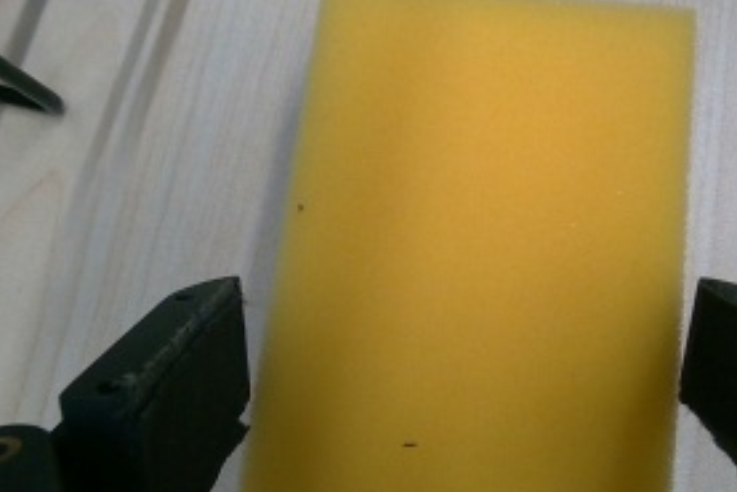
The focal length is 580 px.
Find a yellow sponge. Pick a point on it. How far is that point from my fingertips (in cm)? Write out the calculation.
Where the fingertips would meet: pixel (467, 307), depth ≈ 11.2 cm
Yellow sponge: pixel (464, 434), depth ≈ 9.1 cm
Ahead = object depth - fingertip depth = 9.1 - 11.2 = -2.1 cm
Right of the fingertips ≈ -0.2 cm
Down from the fingertips ≈ 1.9 cm
Distance = √(ahead² + right² + down²) = √((-2.1)² + (-0.2)² + 1.9²) = 2.8 cm
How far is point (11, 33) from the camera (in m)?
0.14
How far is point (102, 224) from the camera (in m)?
0.13
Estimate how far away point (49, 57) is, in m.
0.14
